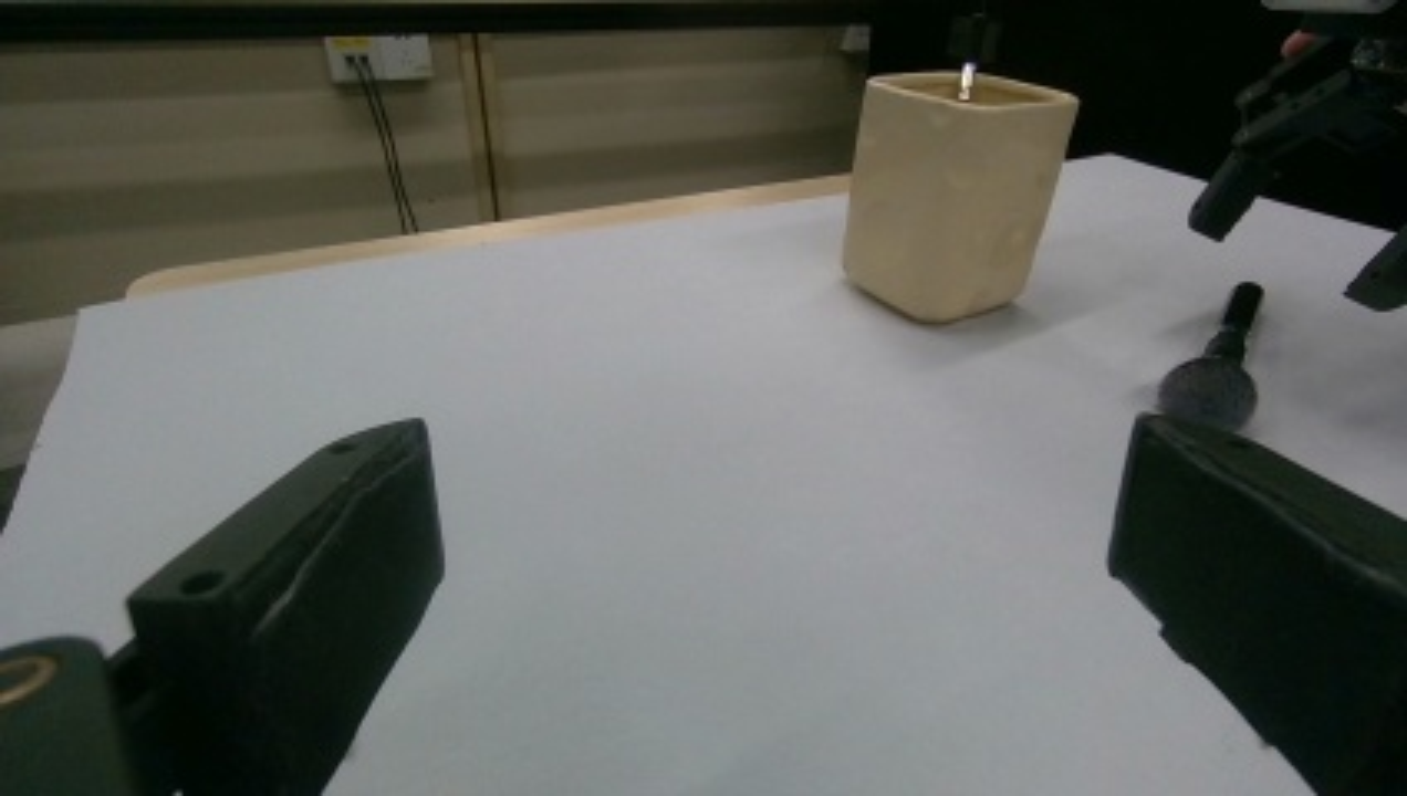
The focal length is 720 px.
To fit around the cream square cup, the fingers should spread 10 centimeters.
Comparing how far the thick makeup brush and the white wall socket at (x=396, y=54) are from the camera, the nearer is the thick makeup brush.
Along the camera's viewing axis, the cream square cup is 32 centimeters out.
